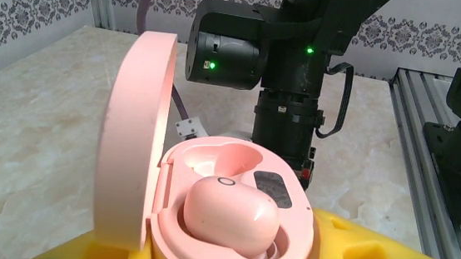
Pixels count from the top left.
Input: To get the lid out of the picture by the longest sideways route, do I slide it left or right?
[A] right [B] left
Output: A
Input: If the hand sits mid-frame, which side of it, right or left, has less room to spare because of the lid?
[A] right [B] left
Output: B
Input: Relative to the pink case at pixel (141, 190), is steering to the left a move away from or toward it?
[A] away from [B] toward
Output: B
